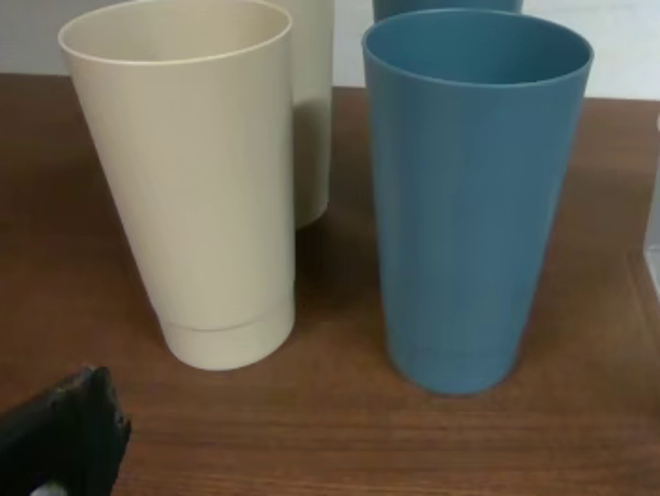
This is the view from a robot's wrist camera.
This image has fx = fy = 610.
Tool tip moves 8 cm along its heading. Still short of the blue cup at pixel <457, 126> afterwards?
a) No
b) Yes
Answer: b
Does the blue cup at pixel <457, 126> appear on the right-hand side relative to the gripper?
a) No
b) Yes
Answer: b
